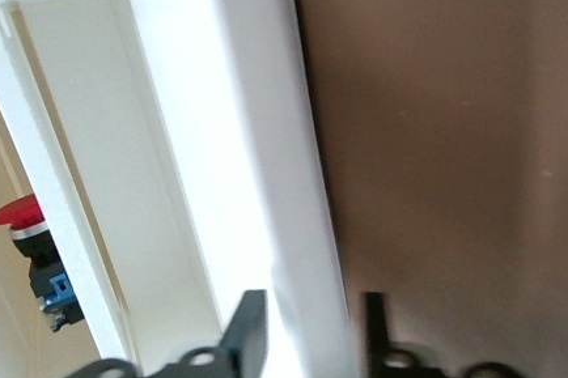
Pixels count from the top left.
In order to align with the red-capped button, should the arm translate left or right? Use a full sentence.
Compared with the jaws, the red-capped button is off to the left.
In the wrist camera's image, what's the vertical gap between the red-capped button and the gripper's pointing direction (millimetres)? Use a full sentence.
Looking through the wrist camera, the vertical separation between the gripper's forward line and the red-capped button is 14 mm up.
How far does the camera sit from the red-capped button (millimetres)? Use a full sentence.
The red-capped button has a depth from the camera of 282 mm.
